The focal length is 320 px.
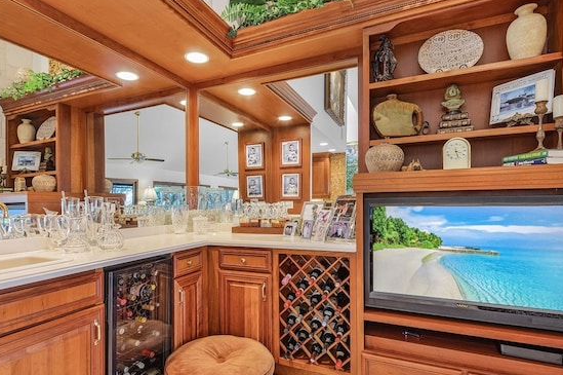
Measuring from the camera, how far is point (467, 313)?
1.74 metres

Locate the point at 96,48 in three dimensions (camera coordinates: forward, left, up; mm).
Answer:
(2135, 1248, 932)

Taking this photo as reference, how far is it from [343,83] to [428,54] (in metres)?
1.40

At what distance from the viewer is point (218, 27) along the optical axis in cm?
224

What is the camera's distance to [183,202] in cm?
290

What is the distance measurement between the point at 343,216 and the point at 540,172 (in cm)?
116

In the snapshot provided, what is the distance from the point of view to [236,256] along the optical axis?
228 centimetres

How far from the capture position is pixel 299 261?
226 centimetres

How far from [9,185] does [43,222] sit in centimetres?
26

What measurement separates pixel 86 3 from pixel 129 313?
1.77m

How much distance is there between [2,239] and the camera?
166 cm

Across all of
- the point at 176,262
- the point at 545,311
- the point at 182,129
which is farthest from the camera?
the point at 182,129

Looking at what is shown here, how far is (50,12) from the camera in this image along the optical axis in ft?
5.98

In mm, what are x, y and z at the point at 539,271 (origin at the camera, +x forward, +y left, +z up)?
(1622, -1294, -424)

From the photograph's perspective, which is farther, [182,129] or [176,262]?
[182,129]

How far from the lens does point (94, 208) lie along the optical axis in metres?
2.02

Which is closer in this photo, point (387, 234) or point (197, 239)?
point (387, 234)

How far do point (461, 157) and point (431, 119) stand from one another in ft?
1.39

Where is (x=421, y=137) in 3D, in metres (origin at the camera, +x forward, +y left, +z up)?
(2.02, -0.87, 0.31)

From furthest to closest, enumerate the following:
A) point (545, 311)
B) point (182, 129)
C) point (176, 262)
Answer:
point (182, 129)
point (176, 262)
point (545, 311)

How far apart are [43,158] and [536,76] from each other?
117 inches

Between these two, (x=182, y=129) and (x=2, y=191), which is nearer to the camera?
(x=2, y=191)

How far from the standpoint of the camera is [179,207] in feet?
9.32
